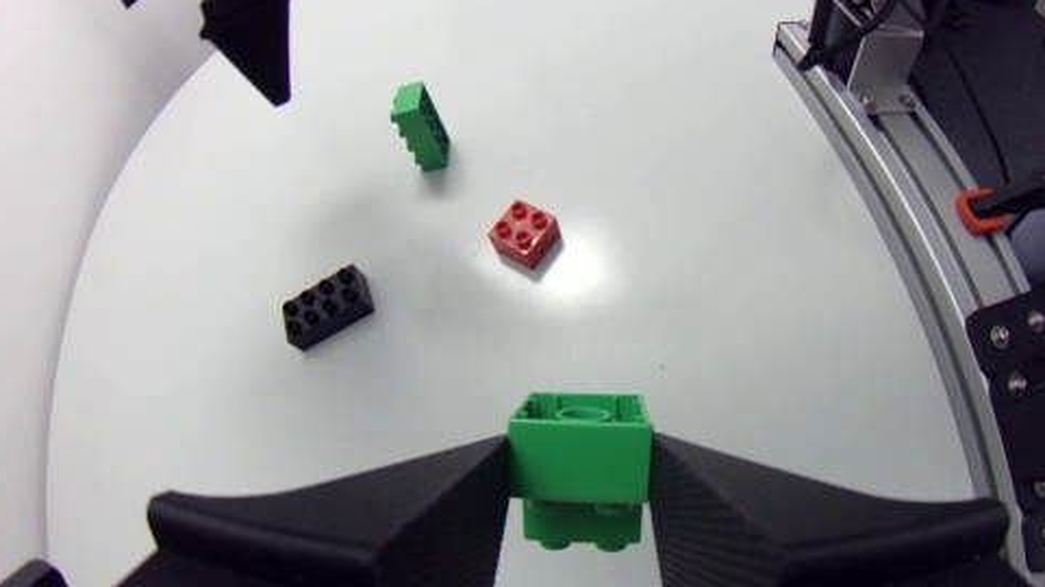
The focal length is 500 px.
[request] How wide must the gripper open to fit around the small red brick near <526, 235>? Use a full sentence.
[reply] Width-wise, the small red brick near <526, 235> comes in at 3.9cm.
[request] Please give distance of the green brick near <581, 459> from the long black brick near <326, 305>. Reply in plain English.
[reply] Straight-line distance, the green brick near <581, 459> to the long black brick near <326, 305>: 25.5cm.
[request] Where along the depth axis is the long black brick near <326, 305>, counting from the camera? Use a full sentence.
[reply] From the viewpoint of this photo, the long black brick near <326, 305> is 29.6cm away.
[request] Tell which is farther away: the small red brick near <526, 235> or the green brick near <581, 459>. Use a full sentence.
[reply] Of the small red brick near <526, 235> and the green brick near <581, 459>, the more distant from the viewpoint is the small red brick.
